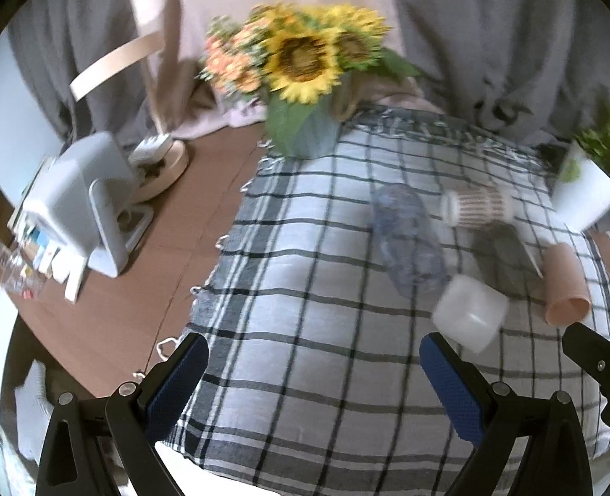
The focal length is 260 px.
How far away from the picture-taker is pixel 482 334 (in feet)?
0.62

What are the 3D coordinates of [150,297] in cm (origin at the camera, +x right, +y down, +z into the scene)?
(-21.5, 6.6, 30.8)

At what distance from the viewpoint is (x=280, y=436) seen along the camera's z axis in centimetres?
19.9

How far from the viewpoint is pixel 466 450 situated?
6.38 inches

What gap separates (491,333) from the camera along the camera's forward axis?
7.16 inches

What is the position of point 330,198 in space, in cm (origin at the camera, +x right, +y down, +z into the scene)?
(3.7, -7.3, 37.3)

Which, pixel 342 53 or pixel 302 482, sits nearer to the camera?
pixel 302 482

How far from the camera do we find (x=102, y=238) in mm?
281

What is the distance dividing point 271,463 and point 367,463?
0.09 meters

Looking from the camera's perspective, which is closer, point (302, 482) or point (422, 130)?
point (302, 482)

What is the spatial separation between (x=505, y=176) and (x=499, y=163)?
0.143 feet

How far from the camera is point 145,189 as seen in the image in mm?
408

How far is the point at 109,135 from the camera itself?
270 mm

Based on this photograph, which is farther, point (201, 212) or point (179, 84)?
point (179, 84)

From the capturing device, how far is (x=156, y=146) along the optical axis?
0.44 meters

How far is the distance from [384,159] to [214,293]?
0.35 meters

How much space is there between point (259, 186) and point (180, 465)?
40.3cm

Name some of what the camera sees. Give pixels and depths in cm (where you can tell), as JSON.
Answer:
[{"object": "grey appliance", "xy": [82, 205]}, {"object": "patterned cup", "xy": [479, 205], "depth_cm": 28.0}, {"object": "bluish cup", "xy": [409, 241]}, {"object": "brown table", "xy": [149, 279], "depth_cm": 32.6}, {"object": "pink cup", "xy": [565, 285]}, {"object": "white cup", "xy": [470, 315], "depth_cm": 19.8}]
